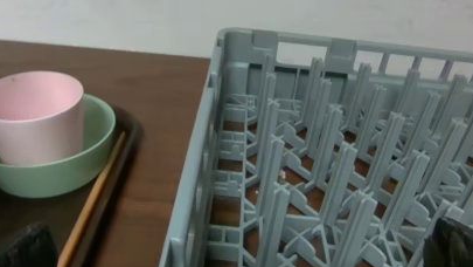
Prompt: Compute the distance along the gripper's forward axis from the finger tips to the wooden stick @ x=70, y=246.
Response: Something like 0.137 m.

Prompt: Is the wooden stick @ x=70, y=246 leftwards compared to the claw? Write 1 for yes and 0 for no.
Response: 1

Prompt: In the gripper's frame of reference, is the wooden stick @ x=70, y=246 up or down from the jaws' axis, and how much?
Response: The gripper should go 0.130 m down.

